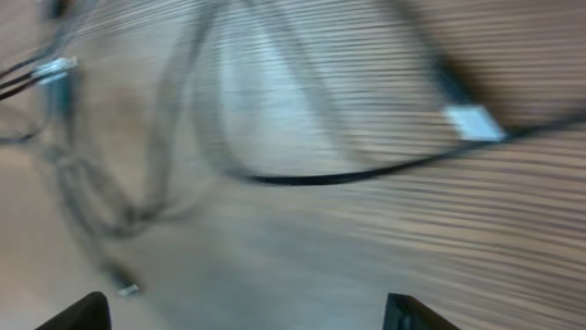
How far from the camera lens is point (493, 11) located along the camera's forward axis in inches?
5.26

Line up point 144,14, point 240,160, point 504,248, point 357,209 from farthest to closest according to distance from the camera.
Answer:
1. point 144,14
2. point 240,160
3. point 357,209
4. point 504,248

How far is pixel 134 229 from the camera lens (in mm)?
259

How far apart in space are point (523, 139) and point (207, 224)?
0.15 meters

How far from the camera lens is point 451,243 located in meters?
0.15

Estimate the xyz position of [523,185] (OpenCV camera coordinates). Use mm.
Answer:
(72, 7, 136)

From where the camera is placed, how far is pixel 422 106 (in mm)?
149

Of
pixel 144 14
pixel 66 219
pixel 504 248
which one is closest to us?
pixel 504 248

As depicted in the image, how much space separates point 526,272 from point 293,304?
0.322 ft

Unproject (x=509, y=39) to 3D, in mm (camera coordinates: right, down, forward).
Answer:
(66, -39, 132)

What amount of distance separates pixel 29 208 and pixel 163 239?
190 millimetres

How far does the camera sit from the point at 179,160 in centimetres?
22.5

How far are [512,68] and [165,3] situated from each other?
16.8 cm

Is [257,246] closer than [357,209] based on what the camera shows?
No

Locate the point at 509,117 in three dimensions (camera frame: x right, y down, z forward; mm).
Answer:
(68, -15, 135)

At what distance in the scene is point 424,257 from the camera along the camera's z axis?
15.7 centimetres

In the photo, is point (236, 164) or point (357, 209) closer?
point (357, 209)

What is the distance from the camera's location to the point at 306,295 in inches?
7.45

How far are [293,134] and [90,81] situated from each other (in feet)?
0.54

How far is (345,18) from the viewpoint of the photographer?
6.30 inches

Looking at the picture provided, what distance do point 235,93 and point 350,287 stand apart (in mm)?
103

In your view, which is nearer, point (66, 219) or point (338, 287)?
point (338, 287)

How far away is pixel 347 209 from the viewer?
0.17m
